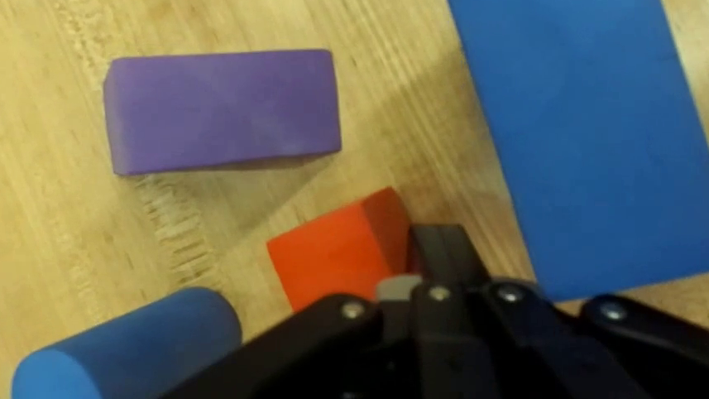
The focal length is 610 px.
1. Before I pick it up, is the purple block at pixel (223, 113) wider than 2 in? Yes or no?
No.
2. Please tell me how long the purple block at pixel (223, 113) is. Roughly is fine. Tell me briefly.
3 in.
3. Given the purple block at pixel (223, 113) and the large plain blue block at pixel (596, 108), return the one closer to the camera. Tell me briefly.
Going with the large plain blue block.
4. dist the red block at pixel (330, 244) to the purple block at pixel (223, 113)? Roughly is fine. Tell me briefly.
About 2 in.
